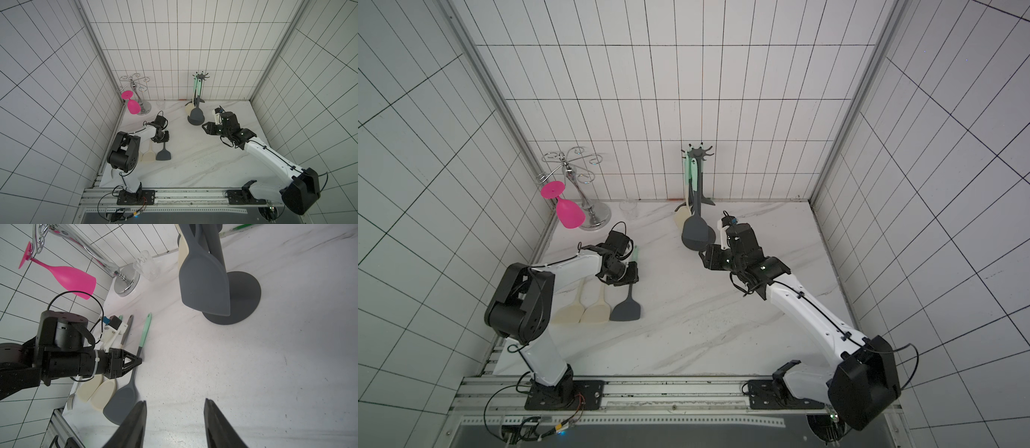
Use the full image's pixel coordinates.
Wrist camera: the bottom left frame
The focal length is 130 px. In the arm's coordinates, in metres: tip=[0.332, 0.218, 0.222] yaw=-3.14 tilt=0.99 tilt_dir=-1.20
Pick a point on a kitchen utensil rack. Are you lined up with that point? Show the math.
Kitchen utensil rack: pixel (246, 295)
Where the gripper would land if lowered vertically: (222, 401)
Error right in the image ≈ 0.086 m
Error up in the image ≈ 0.210 m
Image right, in the arm's axes = (cos(yaw), sin(yaw)) = (cos(-3.14), sin(-3.14)) = (-1.000, -0.002)
Image up, in the arm's axes = (-sin(yaw), cos(yaw)) = (0.002, -1.000)
Move = error right × image right + error up × image up = 0.086 × (-1.000, -0.002) + 0.210 × (0.002, -1.000) = (-0.086, -0.210) m
Goal = tip + move = (0.332, 0.218) + (-0.086, -0.210) = (0.246, 0.008) m
Length of the move = √((-0.086)² + (-0.210)²) = 0.227 m
Lined up (within 0.02 m)? 0.227 ≥ 0.02, so no
